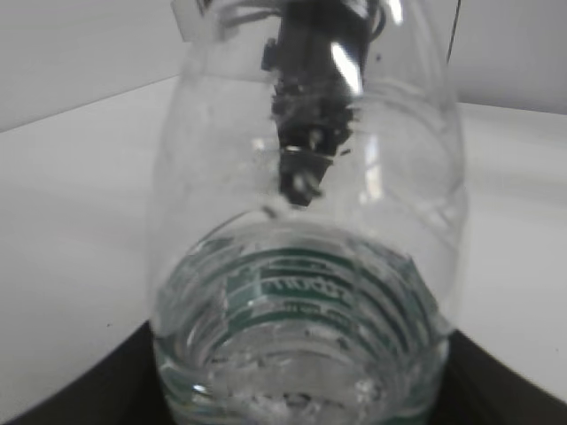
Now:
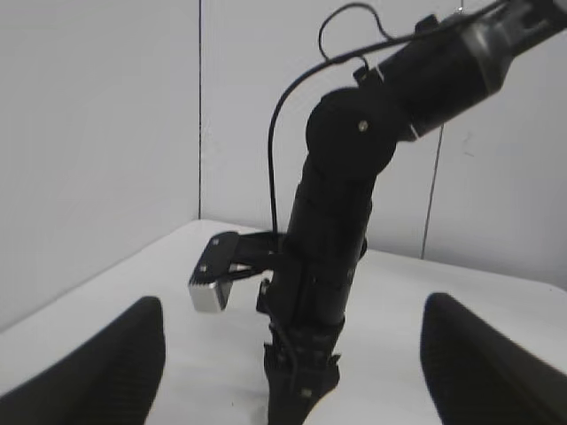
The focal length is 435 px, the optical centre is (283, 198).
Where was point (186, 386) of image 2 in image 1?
[179, 185]
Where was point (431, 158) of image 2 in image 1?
out of view
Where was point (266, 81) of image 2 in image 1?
out of view
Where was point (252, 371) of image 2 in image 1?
[252, 175]
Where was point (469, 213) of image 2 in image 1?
[495, 44]
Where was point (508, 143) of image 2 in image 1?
out of view
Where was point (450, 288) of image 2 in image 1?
[471, 120]
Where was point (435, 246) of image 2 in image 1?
[454, 87]
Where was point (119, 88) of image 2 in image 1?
out of view
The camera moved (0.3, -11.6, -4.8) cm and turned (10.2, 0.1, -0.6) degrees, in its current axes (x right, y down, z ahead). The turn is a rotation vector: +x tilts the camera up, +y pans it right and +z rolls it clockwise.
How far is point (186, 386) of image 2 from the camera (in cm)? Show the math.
Match in image 1: (179, 185)
Lens distortion: small
With the camera's turn undone = (179, 185) rotated by (-10.2, -0.1, 0.6) degrees = (177, 262)
Disparity in y = 262 - 386 = -124 px
Pixels from centre = 262 - 198 = 64 px
Depth = (focal length × move down - pixels from centre × move ahead) / disparity = (435 × (-11.6) - 64 × (-4.8)) / (-124) = (-5046 - (-307.2)) / (-124) = -4738.8 / (-124) = 38.2 cm
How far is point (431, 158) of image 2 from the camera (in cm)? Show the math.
Match in image 1: out of view, so can't triangulate
Depth ≈ 64.4 cm
